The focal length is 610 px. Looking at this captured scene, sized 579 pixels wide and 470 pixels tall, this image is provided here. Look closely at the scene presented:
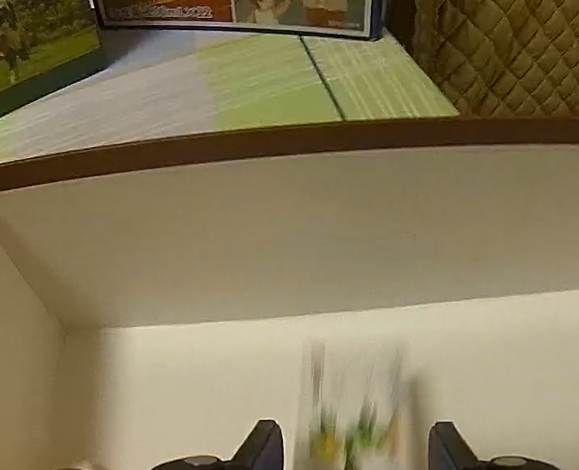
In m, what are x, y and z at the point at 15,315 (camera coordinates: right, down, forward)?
(-0.117, 0.031, 0.237)

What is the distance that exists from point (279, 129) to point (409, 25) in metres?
0.387

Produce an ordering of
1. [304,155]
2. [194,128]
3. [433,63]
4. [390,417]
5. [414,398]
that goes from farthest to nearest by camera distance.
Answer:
1. [433,63]
2. [194,128]
3. [414,398]
4. [390,417]
5. [304,155]

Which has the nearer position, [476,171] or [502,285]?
[476,171]

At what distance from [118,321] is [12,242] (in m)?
0.073

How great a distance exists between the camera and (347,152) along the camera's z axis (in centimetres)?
20.6

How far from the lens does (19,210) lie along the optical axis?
0.710 feet

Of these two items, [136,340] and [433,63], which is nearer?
[136,340]

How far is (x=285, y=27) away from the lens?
429mm

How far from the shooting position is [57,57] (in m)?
0.395

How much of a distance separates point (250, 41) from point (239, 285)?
23.5 centimetres

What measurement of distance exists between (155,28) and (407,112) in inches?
8.36

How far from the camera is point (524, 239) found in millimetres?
248

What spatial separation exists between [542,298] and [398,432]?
11.5 centimetres

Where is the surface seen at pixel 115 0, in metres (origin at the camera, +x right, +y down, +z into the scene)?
(-0.137, -0.182, 0.434)

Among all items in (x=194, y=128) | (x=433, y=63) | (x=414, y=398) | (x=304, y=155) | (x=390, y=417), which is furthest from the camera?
(x=433, y=63)

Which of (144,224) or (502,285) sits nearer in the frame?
(144,224)

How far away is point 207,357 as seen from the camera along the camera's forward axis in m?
0.278

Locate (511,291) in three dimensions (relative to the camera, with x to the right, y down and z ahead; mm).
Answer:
(108, 27, 282)

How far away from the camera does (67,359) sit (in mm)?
279

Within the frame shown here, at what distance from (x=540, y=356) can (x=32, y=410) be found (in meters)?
0.234

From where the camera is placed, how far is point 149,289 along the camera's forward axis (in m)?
0.265

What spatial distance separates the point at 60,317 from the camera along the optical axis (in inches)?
10.97
